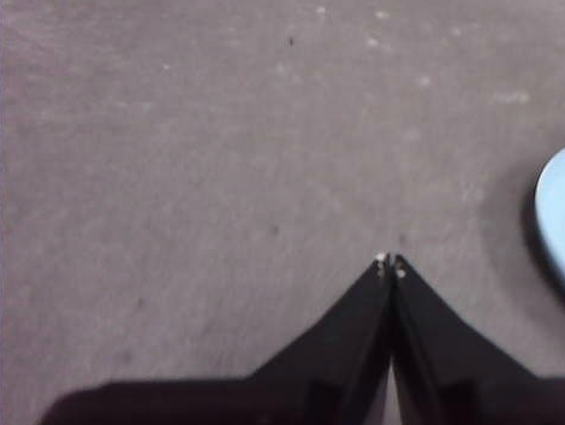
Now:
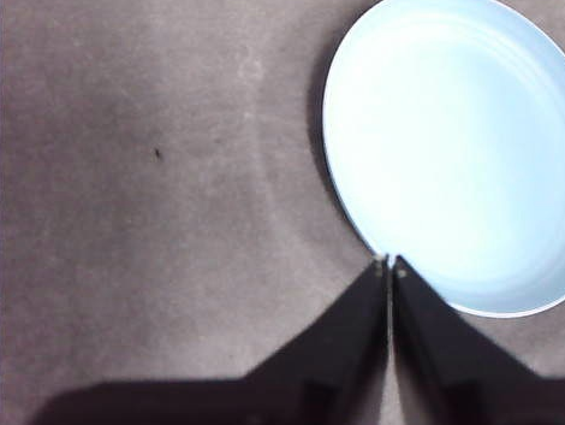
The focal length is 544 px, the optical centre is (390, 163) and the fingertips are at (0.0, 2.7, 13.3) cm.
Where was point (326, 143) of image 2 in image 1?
[546, 239]
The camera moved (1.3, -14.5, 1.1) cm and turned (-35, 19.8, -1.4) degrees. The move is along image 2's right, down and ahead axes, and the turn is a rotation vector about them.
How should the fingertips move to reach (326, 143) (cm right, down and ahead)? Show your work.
In image 1: (546, 239)
Lens distortion: small
Without the rotation = (546, 239) rotated by (35, -19.8, 1.4) degrees = (356, -113)
Shift in y = -113 - 143 = -256 px
Pixels from centre = -113 - 163 = -276 px
Depth = (focal length * move down - pixels from centre * move ahead) / shift = (544 * (-14.5) - (-276) * 1.1) / (-256) = (-7888 - (-303.6)) / (-256) = -7584.4 / (-256) = 29.6 cm
Right of the camera = (x - centre x) * depth / focal length = (326 - 390) * 29.6 / 544 = -3.5 cm
Down from the camera = (y - centre y) * depth / focal length = (143 - 163) * 29.6 / 544 = -1.1 cm
From the fingertips = (right, down, depth) - fingertips = (-3.5, -1.1, 29.6) - (0.0, 2.7, 13.3) = (-3.5, -3.8, 16.3) cm
Between the fingers? no
